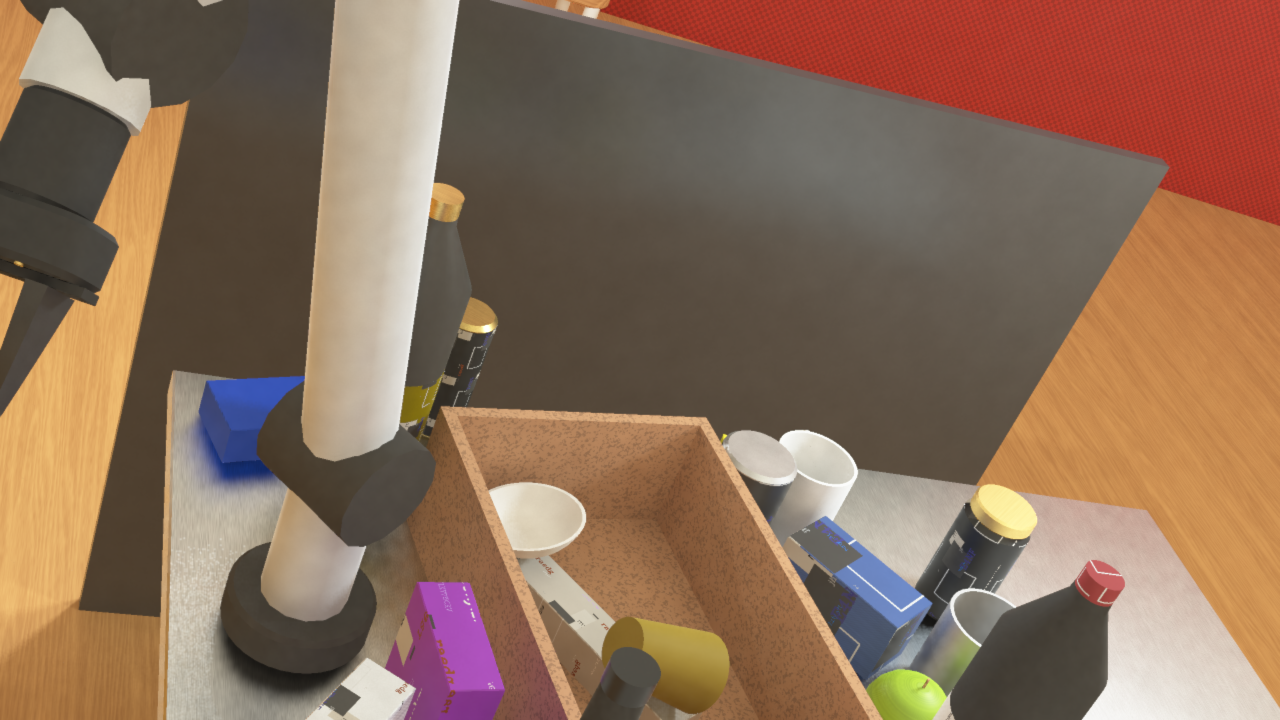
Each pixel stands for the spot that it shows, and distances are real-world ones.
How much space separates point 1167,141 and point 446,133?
3.352 metres

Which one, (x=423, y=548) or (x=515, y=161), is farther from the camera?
(x=515, y=161)

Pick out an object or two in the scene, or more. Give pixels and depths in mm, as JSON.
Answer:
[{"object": "jar", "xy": [978, 546], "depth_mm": 1469}, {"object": "bowl", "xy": [538, 517], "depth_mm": 1363}]

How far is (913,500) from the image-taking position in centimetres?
168.1

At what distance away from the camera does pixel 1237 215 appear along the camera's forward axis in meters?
4.660

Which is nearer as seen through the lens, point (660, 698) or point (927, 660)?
point (660, 698)

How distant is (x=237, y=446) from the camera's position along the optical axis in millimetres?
1349

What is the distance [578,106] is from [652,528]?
0.480 meters

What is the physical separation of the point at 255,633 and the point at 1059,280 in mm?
1184

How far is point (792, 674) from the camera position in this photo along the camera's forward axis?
128.7 centimetres

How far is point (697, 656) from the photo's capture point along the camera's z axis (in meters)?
1.205

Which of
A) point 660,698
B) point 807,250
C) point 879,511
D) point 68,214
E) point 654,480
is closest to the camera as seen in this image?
point 68,214

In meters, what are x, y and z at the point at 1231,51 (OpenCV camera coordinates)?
(1.636, -0.854, 4.377)

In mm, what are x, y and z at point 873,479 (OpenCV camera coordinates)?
(249, 127, 1687)

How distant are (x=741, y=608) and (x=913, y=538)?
0.331m

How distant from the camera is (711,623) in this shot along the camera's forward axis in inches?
55.08

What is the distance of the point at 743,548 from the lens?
4.463 feet

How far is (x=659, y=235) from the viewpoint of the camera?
181.1cm
